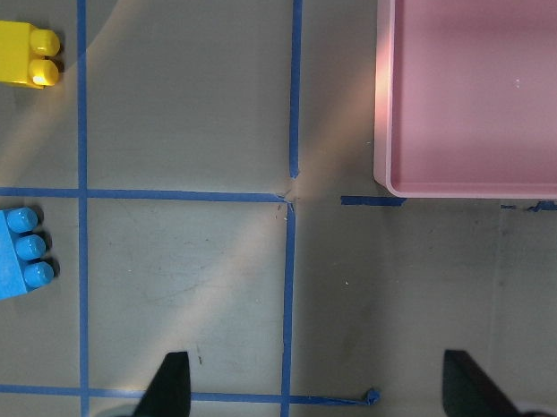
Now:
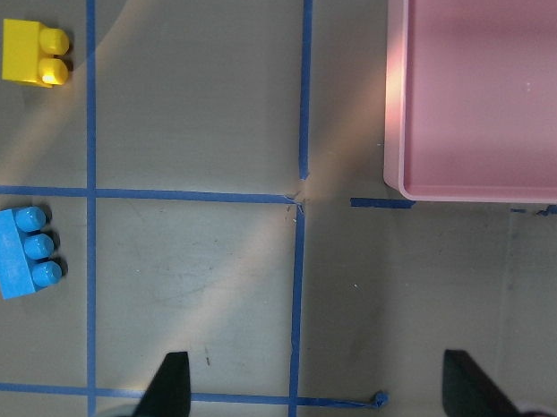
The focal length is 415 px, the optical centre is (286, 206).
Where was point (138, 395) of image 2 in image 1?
[131, 395]
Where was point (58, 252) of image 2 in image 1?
[50, 253]
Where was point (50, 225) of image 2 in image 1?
[42, 226]
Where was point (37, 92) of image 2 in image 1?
[28, 94]
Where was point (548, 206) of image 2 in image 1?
[538, 202]
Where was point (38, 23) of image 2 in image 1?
[28, 24]
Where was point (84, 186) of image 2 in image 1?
[76, 187]
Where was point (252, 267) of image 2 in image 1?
[244, 265]
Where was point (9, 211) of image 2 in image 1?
[1, 212]
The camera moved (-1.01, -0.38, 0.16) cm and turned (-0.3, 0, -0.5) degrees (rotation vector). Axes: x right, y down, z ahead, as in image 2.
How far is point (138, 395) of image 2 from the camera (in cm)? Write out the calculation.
Same point in image 1: (131, 395)
Lens distortion: small
Corrected for the turn = (131, 395) rotated by (0.3, 0, 0.5) degrees = (130, 391)
Disparity in x = 130 - 138 = -8 px, too small to triangulate
Depth by eye ≈ 49.4 cm
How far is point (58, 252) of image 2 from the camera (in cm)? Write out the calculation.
Same point in image 1: (50, 253)
Lens distortion: small
Corrected for the turn = (50, 253) rotated by (0.3, 0, 0.5) degrees = (50, 249)
Disparity in x = 50 - 58 = -8 px, too small to triangulate
Depth by eye ≈ 48.1 cm
